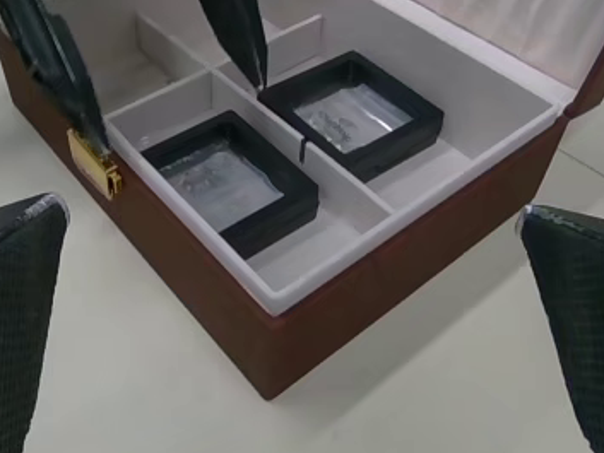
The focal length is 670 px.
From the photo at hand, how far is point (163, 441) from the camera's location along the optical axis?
24.4 cm

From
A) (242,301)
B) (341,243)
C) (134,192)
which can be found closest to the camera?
(242,301)

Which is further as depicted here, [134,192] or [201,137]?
[201,137]

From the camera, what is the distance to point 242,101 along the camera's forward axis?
33.2 centimetres

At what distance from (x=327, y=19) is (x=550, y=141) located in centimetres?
14.3

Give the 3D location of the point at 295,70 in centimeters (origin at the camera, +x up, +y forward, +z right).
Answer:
(8.9, 37.9, -0.4)

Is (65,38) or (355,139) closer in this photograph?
(65,38)

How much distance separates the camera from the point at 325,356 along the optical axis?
0.888 feet

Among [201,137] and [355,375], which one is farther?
[201,137]

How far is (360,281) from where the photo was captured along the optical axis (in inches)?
9.84

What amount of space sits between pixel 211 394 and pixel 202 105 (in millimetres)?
157

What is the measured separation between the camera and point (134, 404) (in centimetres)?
25.2

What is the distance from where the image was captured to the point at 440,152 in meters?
0.343

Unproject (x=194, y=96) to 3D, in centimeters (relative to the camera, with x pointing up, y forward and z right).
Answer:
(6.8, 34.2, -5.6)

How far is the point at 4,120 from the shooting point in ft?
1.148

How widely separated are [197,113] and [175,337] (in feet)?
0.424

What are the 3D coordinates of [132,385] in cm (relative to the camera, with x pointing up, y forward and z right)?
(-6.1, 25.7, -6.5)

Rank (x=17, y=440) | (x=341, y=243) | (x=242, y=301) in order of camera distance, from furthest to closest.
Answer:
(x=341, y=243) → (x=242, y=301) → (x=17, y=440)

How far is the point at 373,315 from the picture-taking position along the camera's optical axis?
0.280m

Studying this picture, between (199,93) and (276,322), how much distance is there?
0.161 m

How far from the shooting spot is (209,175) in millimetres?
316

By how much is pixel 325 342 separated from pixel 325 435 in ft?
0.108

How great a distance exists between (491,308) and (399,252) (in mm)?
61
